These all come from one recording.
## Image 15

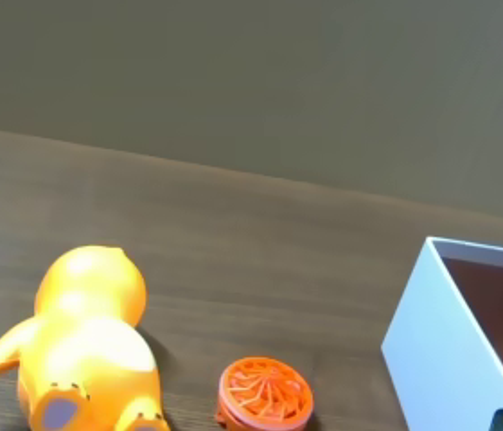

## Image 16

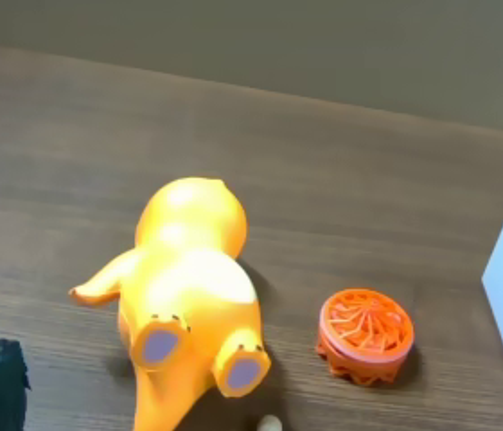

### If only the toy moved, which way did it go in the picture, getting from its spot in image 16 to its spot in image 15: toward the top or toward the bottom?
toward the bottom

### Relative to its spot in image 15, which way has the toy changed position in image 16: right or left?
right

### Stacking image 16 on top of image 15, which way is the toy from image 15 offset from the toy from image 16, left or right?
left

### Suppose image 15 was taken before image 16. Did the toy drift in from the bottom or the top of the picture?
the bottom

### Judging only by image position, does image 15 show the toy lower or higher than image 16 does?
lower

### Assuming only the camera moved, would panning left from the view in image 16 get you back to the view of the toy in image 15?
no

